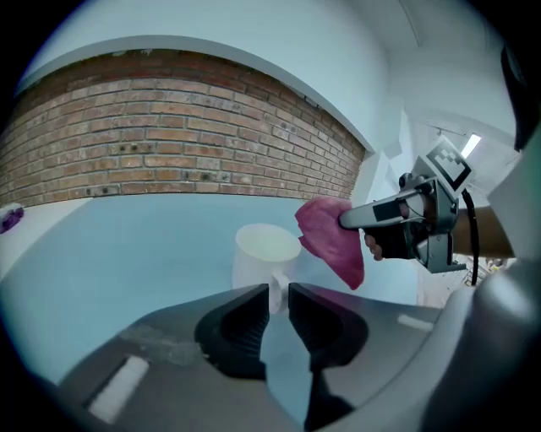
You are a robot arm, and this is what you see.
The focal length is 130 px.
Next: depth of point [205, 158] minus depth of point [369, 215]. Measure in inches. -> Approx. 13.1 in.
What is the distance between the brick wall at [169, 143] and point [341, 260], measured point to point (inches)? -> Approx. 23.5 in.
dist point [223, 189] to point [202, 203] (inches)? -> Approx. 6.0 in.
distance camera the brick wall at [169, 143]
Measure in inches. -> Approx. 13.5 in.
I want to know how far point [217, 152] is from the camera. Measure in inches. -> Approx. 17.8 in.
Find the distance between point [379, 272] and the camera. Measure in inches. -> Approx. 10.6 in.
